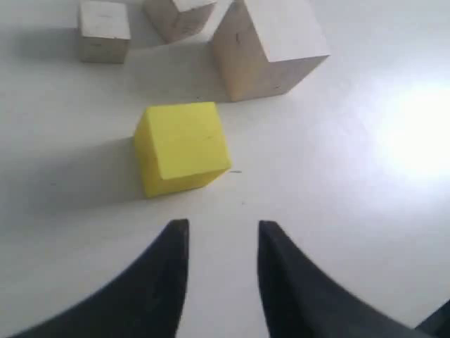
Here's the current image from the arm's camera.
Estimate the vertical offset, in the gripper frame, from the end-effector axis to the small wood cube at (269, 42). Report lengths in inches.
up 2

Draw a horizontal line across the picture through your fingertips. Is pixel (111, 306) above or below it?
below

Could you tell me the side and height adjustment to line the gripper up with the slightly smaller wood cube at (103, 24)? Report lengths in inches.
left 4, then up 3

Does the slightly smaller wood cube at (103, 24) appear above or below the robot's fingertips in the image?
above

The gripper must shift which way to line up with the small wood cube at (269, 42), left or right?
right

